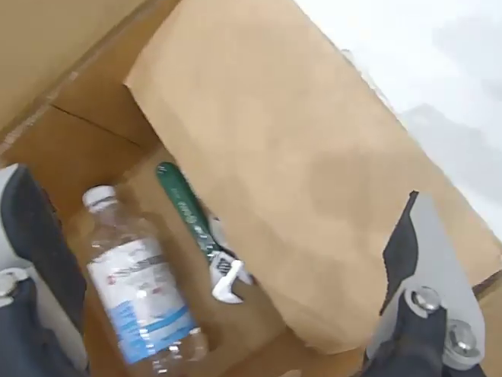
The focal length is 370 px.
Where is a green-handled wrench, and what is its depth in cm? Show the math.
Location: (225, 267)
Edge pixels: (170, 163), (239, 302)
Span in pixels = √((239 − 170)² + (302 − 163)²) = 155 px
Physical span ≈ 15.2 cm
Depth = focal length × physical span / span in pixels = 370 × 15.2 / 155 = 36.3 cm
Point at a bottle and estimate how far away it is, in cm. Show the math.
Location: (150, 317)
Edge pixels: (101, 298), (168, 266)
Span in pixels = √((168 − 101)² + (298 − 266)²) = 74 px
Physical span ≈ 6.4 cm
Depth = focal length × physical span / span in pixels = 370 × 6.4 / 74 = 32.0 cm
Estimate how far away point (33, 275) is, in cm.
8.3
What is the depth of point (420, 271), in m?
0.092
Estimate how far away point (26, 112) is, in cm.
23.4
